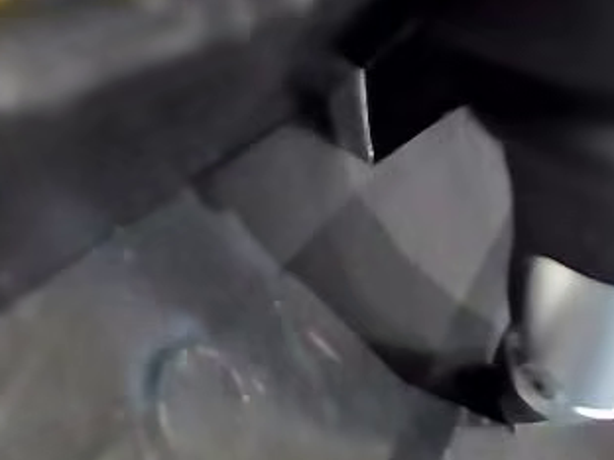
Tell me how far into the scene the surface at x=569, y=197 sits, measured from the camera.
(A) 6.6 inches (B) 3.4 inches
B
How far into the scene is the surface at x=2, y=356, counting from the camera?
(A) 2.9 inches (B) 7.7 inches (C) 12.5 inches (D) 4.7 inches
B
Could you estimate how far the surface at x=601, y=276 is from the camera?
(A) 5.6 inches (B) 3.7 inches (C) 2.4 inches (D) 8.5 inches
B
Tell me the distance between the camera and the surface at x=496, y=0.
(A) 2.8 inches (B) 1.8 inches (C) 4.4 inches
A
How much distance separates the camera from the surface at x=26, y=405?
(A) 7.4 inches (B) 0.7 inches (C) 1.6 inches (D) 3.4 inches
A
Depth to the surface at x=563, y=219, please.
(A) 3.6 inches (B) 1.8 inches
A
